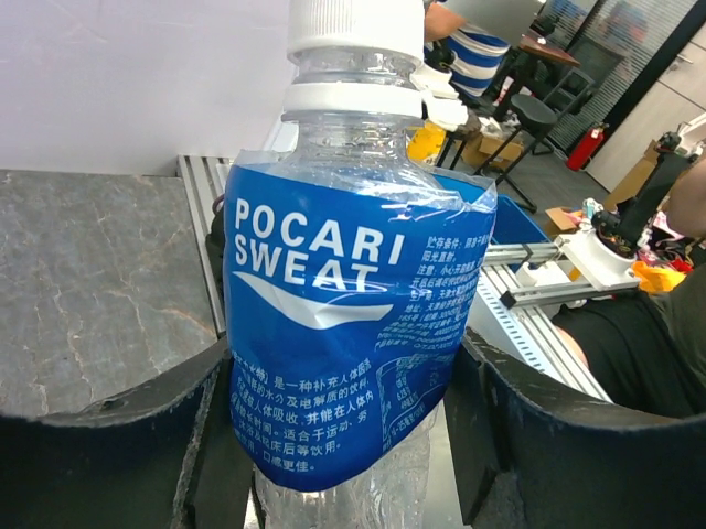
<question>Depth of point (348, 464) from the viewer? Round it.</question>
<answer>It's 0.09m away.</answer>
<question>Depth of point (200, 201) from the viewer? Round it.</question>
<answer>It's 0.70m away.</answer>
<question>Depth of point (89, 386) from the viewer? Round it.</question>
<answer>It's 0.45m away.</answer>
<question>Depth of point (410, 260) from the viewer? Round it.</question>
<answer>It's 0.08m away.</answer>
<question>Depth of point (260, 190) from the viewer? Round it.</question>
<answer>It's 0.08m away.</answer>
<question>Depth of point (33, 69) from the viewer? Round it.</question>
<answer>It's 0.58m away.</answer>
